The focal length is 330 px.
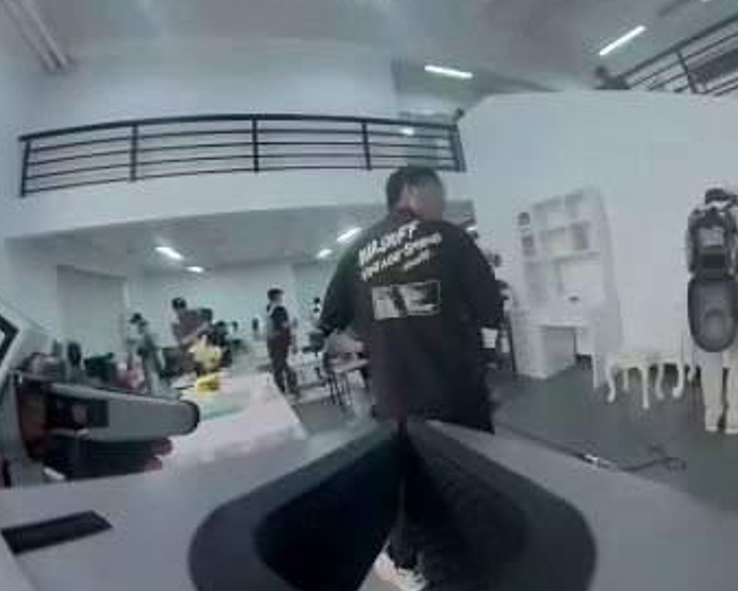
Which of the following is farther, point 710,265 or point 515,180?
point 515,180

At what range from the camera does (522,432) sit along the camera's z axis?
191.9cm

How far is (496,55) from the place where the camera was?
3.298 m

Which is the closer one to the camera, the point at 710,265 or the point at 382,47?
the point at 710,265

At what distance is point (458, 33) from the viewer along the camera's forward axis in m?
3.160

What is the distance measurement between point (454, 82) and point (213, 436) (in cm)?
450.1

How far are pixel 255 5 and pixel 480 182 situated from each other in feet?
9.831

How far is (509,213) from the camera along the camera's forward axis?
2.879 meters

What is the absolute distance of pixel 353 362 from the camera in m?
2.821

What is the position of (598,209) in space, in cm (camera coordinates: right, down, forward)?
(174.4, -62.6, 207.7)

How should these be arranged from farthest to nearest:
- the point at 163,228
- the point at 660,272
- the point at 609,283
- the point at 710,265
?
1. the point at 163,228
2. the point at 609,283
3. the point at 660,272
4. the point at 710,265

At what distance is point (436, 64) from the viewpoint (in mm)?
3178

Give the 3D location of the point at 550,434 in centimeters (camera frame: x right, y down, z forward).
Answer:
(108.4, 88.6, 178.9)

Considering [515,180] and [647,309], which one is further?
[515,180]

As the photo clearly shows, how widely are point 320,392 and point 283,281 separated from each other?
1.812 metres

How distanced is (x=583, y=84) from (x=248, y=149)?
15.352 feet

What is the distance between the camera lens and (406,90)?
11.756ft

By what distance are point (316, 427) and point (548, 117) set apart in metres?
3.208

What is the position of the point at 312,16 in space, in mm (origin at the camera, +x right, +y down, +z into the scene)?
(-678, -2850, 2694)

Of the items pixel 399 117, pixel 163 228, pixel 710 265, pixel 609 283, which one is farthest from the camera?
pixel 399 117

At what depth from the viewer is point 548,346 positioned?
257.9cm

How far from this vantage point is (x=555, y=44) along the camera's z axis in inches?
131.42

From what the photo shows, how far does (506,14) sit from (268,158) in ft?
11.076
